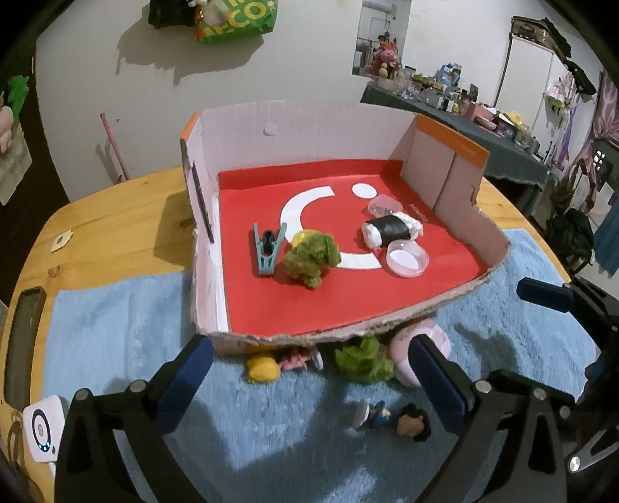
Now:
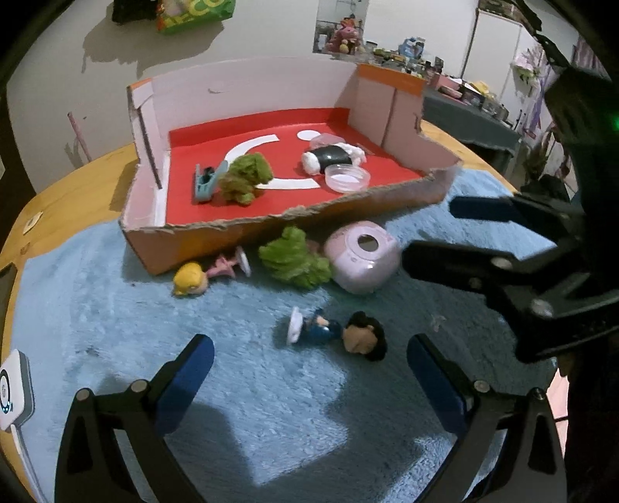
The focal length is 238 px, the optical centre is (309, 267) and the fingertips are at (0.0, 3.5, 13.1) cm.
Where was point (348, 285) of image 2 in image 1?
[406, 381]
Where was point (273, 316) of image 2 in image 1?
[340, 405]
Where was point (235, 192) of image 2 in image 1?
[302, 275]
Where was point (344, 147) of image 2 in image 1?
[403, 220]
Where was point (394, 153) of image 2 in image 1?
[446, 220]
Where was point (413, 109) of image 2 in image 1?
[472, 180]
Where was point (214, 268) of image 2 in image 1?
[289, 363]
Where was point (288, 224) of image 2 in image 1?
[366, 338]
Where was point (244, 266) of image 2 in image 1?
[318, 363]
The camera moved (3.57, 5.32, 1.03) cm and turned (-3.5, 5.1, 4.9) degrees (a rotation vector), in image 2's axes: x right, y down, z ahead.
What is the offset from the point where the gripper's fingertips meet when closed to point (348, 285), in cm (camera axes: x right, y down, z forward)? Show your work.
In image 1: (406, 381)
Lens distortion: too large to triangulate
Estimated depth ~ 13.6 cm
Right of the camera = (x - centre x) * depth / focal length = (348 - 309) * 13.6 / 238 = 2.2 cm
Down from the camera = (y - centre y) * depth / focal length = (285 - 267) * 13.6 / 238 = 1.0 cm
From the fingertips = (right, down, depth) - fingertips = (2.2, 1.0, 13.6) - (0.0, 3.5, 13.1) = (2.2, -2.5, 0.5) cm
Is that point where the fingertips would close? no
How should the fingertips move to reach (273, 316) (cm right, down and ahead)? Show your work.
In image 1: (340, 405)
Lens distortion: too large to triangulate
Estimated depth ~ 13.2 cm
Right of the camera = (x - centre x) * depth / focal length = (273 - 309) * 13.2 / 238 = -2.0 cm
Down from the camera = (y - centre y) * depth / focal length = (316 - 267) * 13.2 / 238 = 2.7 cm
From the fingertips = (right, down, depth) - fingertips = (-2.0, 2.7, 13.2) - (0.0, 3.5, 13.1) = (-2.0, -0.8, 0.1) cm
Is that point where the fingertips would close? maybe
